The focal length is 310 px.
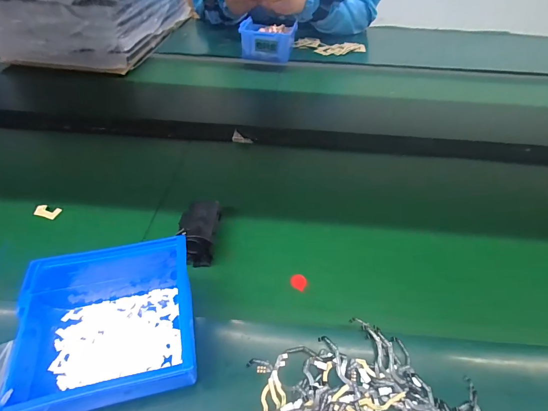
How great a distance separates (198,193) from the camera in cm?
43.6

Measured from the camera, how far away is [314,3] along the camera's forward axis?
787 mm

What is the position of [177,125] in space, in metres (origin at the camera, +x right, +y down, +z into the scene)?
(-0.160, -0.133, 0.512)

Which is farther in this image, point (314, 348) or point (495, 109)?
point (495, 109)

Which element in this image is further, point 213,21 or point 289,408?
point 213,21

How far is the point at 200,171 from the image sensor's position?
45.6 cm

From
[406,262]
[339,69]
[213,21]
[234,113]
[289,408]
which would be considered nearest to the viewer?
[289,408]

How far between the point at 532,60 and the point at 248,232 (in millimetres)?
1170

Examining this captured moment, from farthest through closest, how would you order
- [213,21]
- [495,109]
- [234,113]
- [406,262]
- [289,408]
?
[234,113], [213,21], [495,109], [406,262], [289,408]

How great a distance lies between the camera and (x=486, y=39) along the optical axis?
104.0 centimetres

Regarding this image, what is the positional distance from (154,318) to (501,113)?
71.5 centimetres

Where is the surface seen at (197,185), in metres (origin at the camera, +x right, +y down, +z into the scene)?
(-0.110, -0.028, 0.442)

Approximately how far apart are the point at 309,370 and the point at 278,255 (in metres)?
0.13

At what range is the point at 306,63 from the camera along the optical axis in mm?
779

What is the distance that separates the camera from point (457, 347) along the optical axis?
0.907 ft

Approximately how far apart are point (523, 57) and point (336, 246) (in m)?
1.11

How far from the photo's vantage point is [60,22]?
2.023 ft

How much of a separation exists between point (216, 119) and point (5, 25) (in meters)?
0.54

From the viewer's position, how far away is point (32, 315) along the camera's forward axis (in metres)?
0.25

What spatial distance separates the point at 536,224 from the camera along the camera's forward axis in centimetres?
38.8

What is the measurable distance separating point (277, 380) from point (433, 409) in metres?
0.12

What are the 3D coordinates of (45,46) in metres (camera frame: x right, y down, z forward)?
(-0.492, -0.342, 0.662)

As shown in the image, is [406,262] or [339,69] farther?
[339,69]
